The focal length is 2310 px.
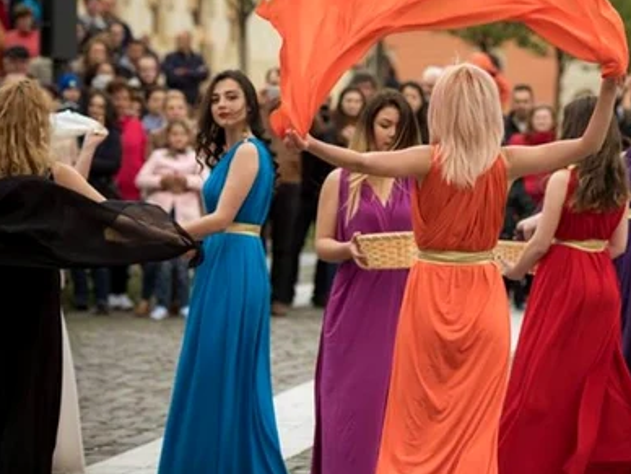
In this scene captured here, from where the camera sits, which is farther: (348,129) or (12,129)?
(348,129)

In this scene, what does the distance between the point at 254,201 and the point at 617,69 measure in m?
2.51

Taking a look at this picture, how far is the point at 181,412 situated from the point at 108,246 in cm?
130

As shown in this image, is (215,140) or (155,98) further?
(155,98)

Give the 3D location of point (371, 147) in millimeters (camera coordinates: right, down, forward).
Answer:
(243, -387, 9973)

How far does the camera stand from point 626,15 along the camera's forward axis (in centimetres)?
6512

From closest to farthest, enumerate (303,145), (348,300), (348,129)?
(303,145), (348,300), (348,129)

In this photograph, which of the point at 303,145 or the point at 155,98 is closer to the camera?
the point at 303,145

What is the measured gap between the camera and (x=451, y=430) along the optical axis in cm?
864

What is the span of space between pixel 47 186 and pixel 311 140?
1.60 m

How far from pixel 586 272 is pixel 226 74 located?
201cm

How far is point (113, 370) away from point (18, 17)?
340 inches

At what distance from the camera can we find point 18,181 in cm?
954

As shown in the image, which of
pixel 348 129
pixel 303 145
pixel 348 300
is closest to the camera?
pixel 303 145

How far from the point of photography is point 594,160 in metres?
11.0

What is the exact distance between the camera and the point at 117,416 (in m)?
14.3

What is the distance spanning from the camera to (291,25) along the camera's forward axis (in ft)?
28.9

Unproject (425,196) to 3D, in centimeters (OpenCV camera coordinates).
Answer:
(42, -15, 873)

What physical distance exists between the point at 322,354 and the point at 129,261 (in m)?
1.01

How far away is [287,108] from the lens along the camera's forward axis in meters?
8.46

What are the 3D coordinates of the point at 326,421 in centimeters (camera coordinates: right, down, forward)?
(5, 78, 985)

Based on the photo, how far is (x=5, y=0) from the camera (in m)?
25.4

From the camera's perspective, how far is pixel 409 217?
9978mm
